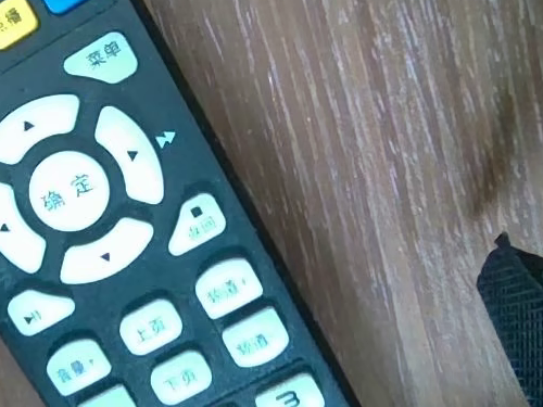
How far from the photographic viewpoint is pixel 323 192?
0.137m

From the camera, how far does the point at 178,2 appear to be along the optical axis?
0.126 metres

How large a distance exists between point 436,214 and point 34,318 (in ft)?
0.255

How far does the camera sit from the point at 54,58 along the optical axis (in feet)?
0.352

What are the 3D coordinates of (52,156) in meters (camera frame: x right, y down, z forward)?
(-0.035, -0.008, 0.110)

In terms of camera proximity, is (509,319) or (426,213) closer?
(509,319)

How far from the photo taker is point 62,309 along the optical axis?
0.114 m

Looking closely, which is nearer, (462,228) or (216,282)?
(216,282)

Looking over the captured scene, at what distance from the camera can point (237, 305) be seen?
0.385 feet

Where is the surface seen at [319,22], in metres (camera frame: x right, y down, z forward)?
(0.008, -0.032, 0.130)

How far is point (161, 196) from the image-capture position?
11.3cm

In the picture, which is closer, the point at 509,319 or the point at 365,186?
the point at 509,319

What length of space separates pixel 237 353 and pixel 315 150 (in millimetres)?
41

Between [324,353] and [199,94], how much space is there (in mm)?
51

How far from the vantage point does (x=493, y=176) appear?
0.141 metres

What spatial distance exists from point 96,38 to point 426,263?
76 millimetres

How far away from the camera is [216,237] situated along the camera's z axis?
115 millimetres

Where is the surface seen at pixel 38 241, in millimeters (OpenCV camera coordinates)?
(-39, 6, 112)

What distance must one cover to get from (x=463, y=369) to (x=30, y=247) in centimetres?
9.1

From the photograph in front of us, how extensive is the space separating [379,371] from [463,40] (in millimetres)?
65

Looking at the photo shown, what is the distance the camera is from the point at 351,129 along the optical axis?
0.135 metres
